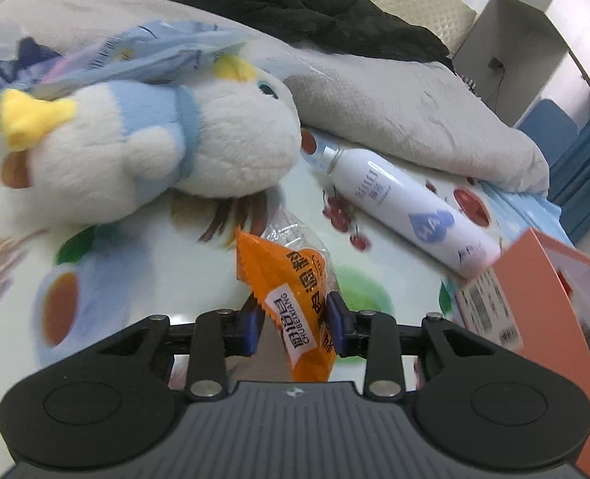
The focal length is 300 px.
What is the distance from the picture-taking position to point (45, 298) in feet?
0.475

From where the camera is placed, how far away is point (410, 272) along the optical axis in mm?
293

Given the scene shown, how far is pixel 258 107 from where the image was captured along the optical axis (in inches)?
7.83

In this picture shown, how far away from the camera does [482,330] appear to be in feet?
0.838

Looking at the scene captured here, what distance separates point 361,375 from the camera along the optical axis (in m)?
0.201

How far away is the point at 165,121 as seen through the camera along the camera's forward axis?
6.42 inches

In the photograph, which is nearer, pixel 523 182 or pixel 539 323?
pixel 539 323

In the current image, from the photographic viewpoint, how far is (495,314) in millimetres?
245

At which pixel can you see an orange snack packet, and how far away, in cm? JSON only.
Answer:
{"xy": [297, 297], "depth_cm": 12.9}

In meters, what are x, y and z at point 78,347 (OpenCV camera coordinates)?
(-0.130, 0.066, 0.140)

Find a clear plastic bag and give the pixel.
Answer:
(292, 232)

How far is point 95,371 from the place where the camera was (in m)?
0.058

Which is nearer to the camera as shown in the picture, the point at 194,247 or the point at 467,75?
the point at 194,247

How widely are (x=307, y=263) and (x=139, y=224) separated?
0.474ft

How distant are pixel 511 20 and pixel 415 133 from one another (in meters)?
2.021

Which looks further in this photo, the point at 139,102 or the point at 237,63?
the point at 237,63

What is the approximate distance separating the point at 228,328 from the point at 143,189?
113 mm

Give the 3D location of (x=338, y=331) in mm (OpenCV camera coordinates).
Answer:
(16, 34, 110)

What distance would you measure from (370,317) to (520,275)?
0.723 ft
